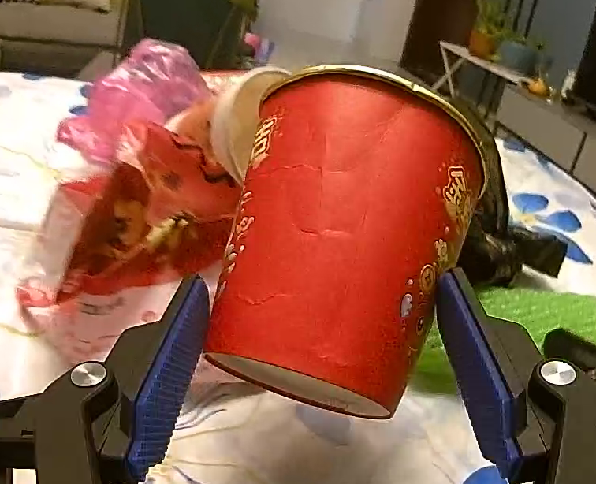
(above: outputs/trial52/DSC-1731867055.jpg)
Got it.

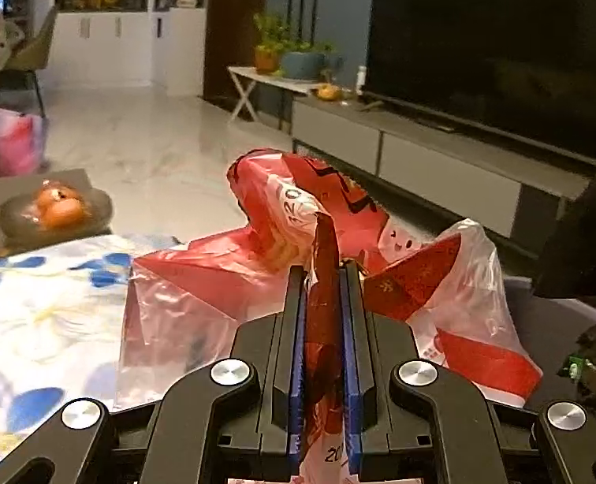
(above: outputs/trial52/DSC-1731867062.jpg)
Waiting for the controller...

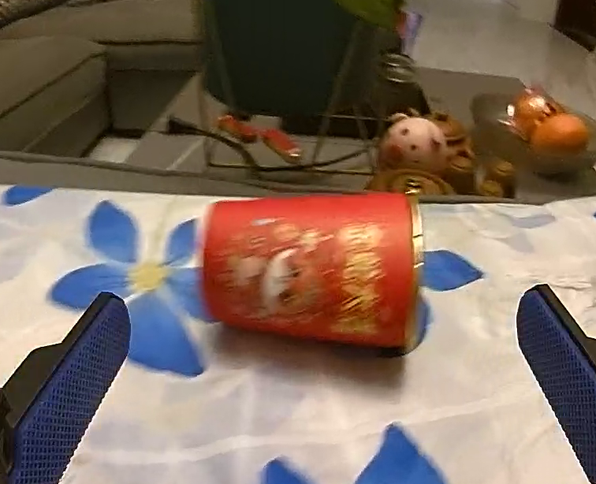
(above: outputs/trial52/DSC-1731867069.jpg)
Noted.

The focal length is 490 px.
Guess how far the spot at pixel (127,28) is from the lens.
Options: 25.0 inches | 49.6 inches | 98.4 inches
49.6 inches
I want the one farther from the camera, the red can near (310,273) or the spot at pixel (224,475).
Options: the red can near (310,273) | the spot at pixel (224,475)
the red can near (310,273)
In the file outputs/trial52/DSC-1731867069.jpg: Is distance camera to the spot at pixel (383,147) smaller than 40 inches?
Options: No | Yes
Yes
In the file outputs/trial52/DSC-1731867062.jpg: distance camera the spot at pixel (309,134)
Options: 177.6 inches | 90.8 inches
90.8 inches
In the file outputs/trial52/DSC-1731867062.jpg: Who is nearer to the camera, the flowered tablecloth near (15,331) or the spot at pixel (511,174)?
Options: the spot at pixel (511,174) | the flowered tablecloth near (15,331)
the flowered tablecloth near (15,331)
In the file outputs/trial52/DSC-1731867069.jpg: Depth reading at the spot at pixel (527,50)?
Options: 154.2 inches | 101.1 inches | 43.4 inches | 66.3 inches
101.1 inches
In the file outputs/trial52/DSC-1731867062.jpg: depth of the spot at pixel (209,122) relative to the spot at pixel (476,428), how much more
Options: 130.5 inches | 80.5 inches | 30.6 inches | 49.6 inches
130.5 inches
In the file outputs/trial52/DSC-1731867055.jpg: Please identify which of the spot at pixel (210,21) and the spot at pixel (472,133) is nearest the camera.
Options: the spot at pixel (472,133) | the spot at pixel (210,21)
the spot at pixel (472,133)
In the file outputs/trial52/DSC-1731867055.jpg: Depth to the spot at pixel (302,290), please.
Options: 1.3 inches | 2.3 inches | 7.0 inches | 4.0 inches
4.0 inches
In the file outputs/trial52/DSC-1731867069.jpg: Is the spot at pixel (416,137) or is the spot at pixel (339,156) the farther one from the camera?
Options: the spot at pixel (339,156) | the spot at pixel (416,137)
the spot at pixel (339,156)
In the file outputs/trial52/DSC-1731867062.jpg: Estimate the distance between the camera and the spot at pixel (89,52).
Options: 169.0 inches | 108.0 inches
169.0 inches
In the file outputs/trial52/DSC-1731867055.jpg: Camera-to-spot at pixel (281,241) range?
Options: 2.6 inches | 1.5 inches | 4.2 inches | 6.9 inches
4.2 inches
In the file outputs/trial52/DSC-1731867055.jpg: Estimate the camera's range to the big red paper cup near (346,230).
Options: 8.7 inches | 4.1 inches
4.1 inches
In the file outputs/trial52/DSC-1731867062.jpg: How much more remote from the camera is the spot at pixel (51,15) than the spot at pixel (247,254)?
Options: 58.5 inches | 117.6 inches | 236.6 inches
117.6 inches
